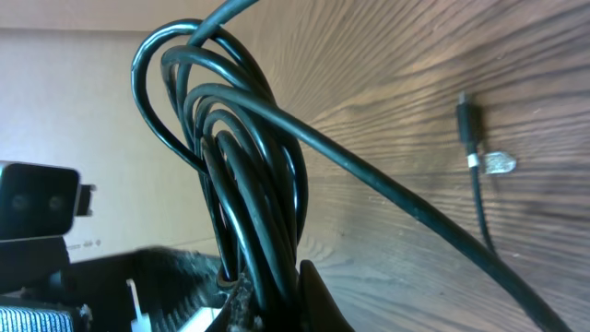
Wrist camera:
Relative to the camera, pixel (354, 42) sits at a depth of 26.2 cm.
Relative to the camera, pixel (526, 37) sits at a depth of 13.2 cm.
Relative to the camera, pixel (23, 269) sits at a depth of 16.4 cm.
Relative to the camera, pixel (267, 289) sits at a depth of 6.9 cm.
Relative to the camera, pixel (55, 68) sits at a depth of 77.1 cm.
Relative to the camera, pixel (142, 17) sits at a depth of 75.1 cm.
